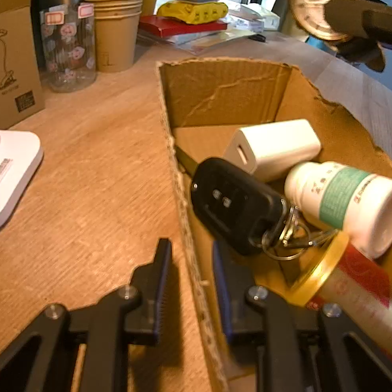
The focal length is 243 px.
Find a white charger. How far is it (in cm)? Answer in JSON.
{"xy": [274, 149], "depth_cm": 13.4}
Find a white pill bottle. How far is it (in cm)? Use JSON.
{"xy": [345, 200], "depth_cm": 10.2}
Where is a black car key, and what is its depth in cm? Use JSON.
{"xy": [235, 203], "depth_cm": 12.1}
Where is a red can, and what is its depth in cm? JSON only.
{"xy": [361, 298], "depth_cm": 7.2}
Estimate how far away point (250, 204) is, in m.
0.113
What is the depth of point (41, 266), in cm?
11.9
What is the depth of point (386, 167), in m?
0.109
